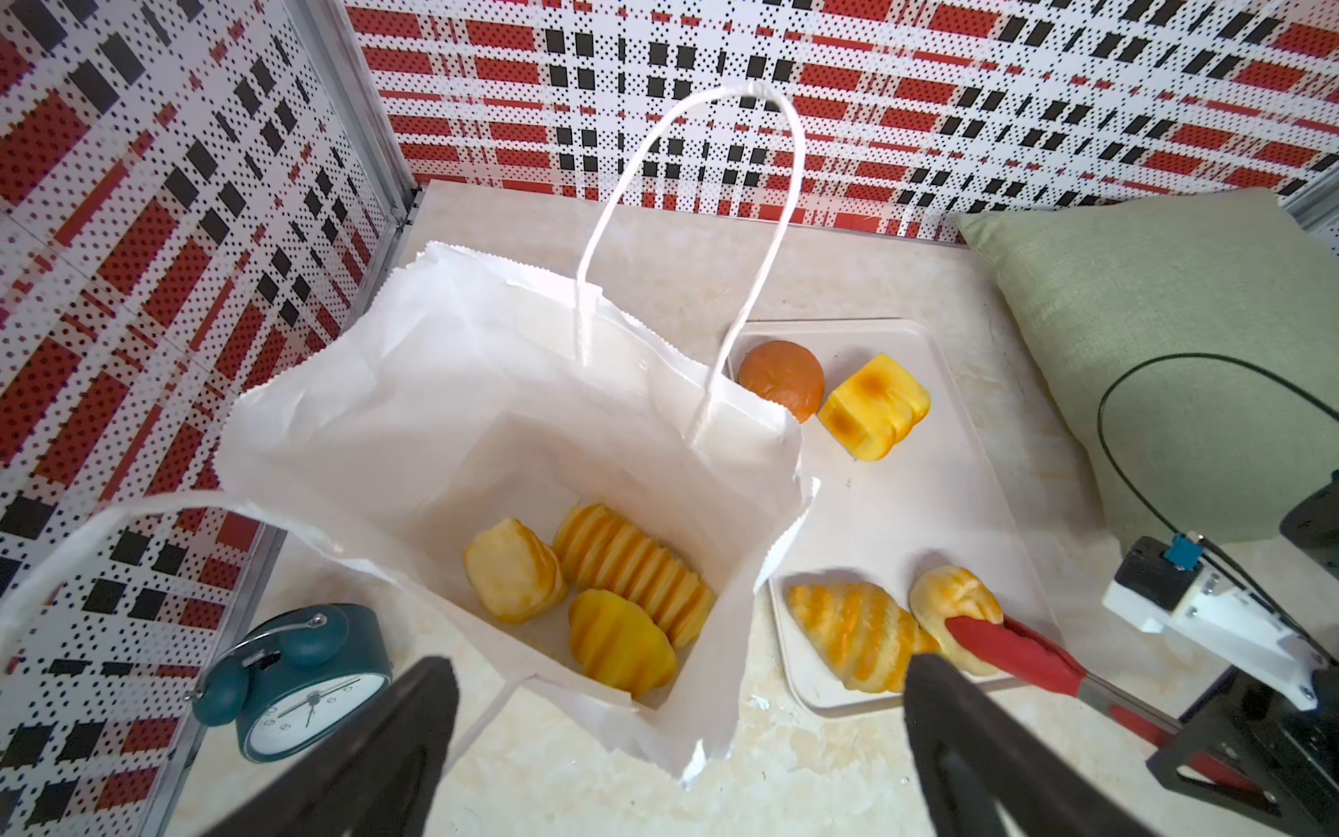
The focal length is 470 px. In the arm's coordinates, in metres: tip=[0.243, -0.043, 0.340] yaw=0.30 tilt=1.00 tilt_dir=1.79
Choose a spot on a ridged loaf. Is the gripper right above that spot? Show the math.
Ridged loaf: pixel (629, 563)
Going straight down, the gripper lands at: (623, 698)
Offset right in the picture ≈ -0.001 m
Offset up in the picture ≈ 0.091 m
Picture right, in the arm's axes = (cos(yaw), sin(yaw)) = (cos(0.30), sin(0.30)) = (0.955, 0.296)
Picture up, in the arm's axes = (-sin(yaw), cos(yaw)) = (-0.296, 0.955)
Move = offset right × picture right + offset up × picture up = -0.001 × (0.955, 0.296) + 0.091 × (-0.296, 0.955) = (-0.028, 0.087) m
Target = tip + move = (0.243, -0.043) + (-0.028, 0.087) = (0.215, 0.044) m
Length of the move = √((-0.028)² + 0.087²) = 0.091 m
Lined up (within 0.02 m)? 0.091 ≥ 0.02, so no
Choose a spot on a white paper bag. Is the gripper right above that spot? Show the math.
White paper bag: pixel (506, 404)
Going straight down, the gripper lands at: (623, 698)
Offset right in the picture ≈ -0.098 m
Offset up in the picture ≈ 0.172 m
Picture right, in the arm's axes = (cos(yaw), sin(yaw)) = (cos(0.30), sin(0.30)) = (0.955, 0.296)
Picture up, in the arm's axes = (-sin(yaw), cos(yaw)) = (-0.296, 0.955)
Move = offset right × picture right + offset up × picture up = -0.098 × (0.955, 0.296) + 0.172 × (-0.296, 0.955) = (-0.145, 0.135) m
Target = tip + move = (0.243, -0.043) + (-0.145, 0.135) = (0.098, 0.092) m
Length of the move = √((-0.145)² + 0.135²) = 0.198 m
Lined up (within 0.02 m)? 0.198 ≥ 0.02, so no
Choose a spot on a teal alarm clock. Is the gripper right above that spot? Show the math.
Teal alarm clock: pixel (303, 680)
Going straight down, the gripper lands at: (623, 698)
Offset right in the picture ≈ -0.204 m
Offset up in the picture ≈ 0.009 m
Picture right, in the arm's axes = (cos(yaw), sin(yaw)) = (cos(0.30), sin(0.30)) = (0.955, 0.296)
Picture up, in the arm's axes = (-sin(yaw), cos(yaw)) = (-0.296, 0.955)
Move = offset right × picture right + offset up × picture up = -0.204 × (0.955, 0.296) + 0.009 × (-0.296, 0.955) = (-0.197, -0.052) m
Target = tip + move = (0.243, -0.043) + (-0.197, -0.052) = (0.046, -0.095) m
Length of the move = √((-0.197)² + (-0.052)²) = 0.204 m
Lined up (within 0.02 m)? 0.204 ≥ 0.02, so no
